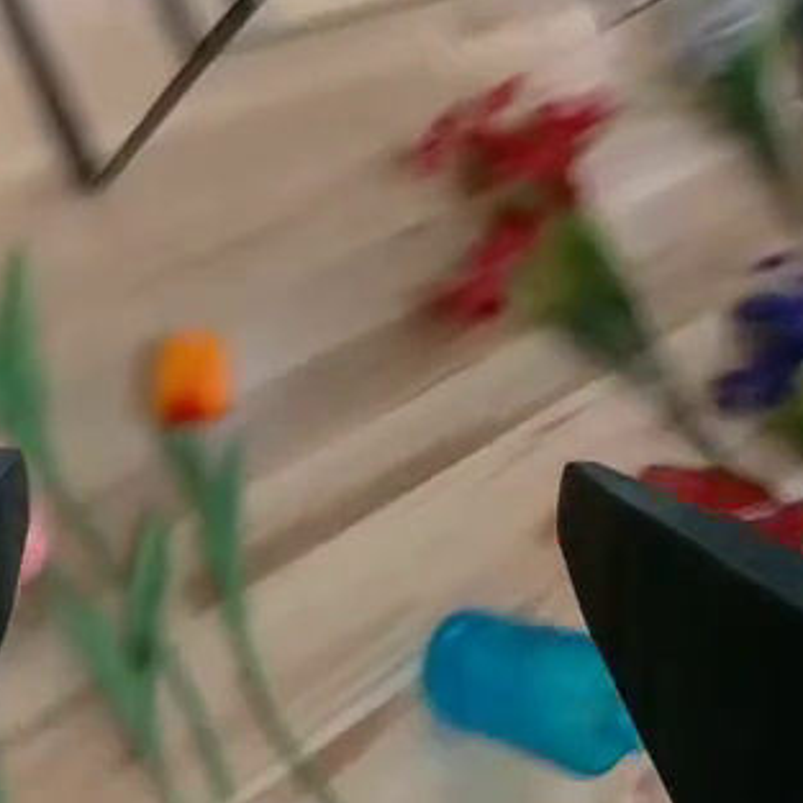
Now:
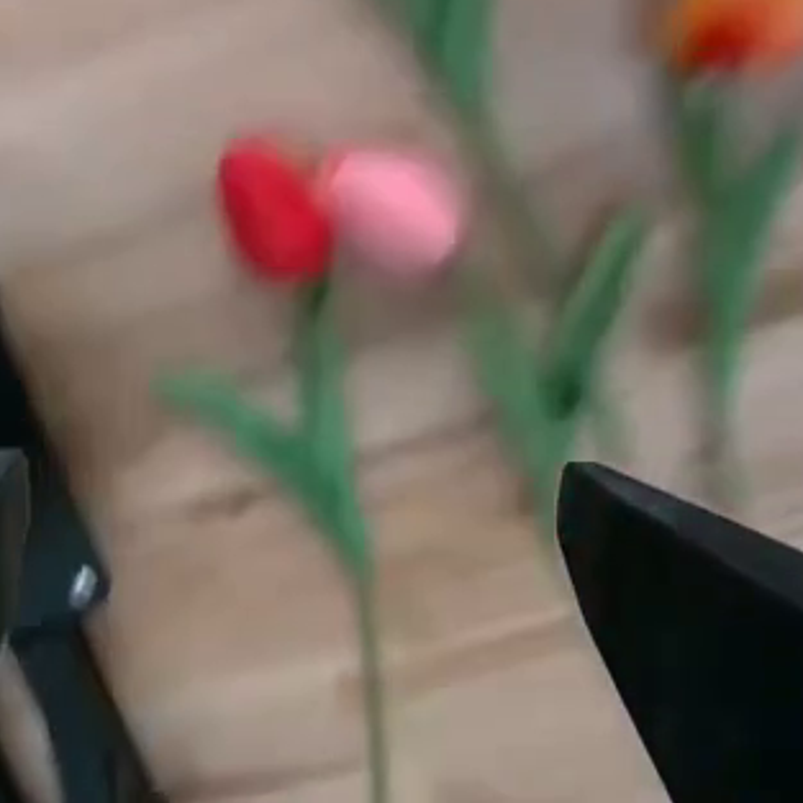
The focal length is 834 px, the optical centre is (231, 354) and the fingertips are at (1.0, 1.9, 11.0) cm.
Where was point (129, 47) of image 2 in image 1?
out of view
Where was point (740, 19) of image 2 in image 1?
[196, 391]
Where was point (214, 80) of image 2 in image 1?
out of view
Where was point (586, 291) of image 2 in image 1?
[141, 573]
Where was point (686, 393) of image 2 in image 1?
[221, 636]
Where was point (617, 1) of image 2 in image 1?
[122, 386]
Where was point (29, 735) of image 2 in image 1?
out of view
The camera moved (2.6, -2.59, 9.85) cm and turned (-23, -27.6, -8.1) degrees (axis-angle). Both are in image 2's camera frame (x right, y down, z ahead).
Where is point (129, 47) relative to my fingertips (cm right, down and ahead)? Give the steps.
In image 1: out of view, so can't triangulate
Depth by eye ≈ 25.7 cm
Right of the camera = (x - centre x) × depth / focal length = (129 - 231) × 25.7 / 834 = -3.1 cm
Down from the camera = (y - centre y) × depth / focal length = (47 - 354) × 25.7 / 834 = -9.5 cm
Offset = (right, down, depth) - fingertips = (-3.1, -9.5, 25.7) - (1.0, 1.9, 11.0) = (-4.1, -11.4, 14.7) cm
If I closed now, would that point be between the fingertips? no
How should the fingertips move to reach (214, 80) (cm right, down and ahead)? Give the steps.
In image 1: out of view, so can't triangulate
Depth by eye ≈ 25.8 cm
Right of the camera = (x - centre x) × depth / focal length = (214 - 231) × 25.8 / 834 = -0.5 cm
Down from the camera = (y - centre y) × depth / focal length = (80 - 354) × 25.8 / 834 = -8.5 cm
Offset = (right, down, depth) - fingertips = (-0.5, -8.5, 25.8) - (1.0, 1.9, 11.0) = (-1.5, -10.4, 14.8) cm
If I closed now, would that point be between the fingertips? no
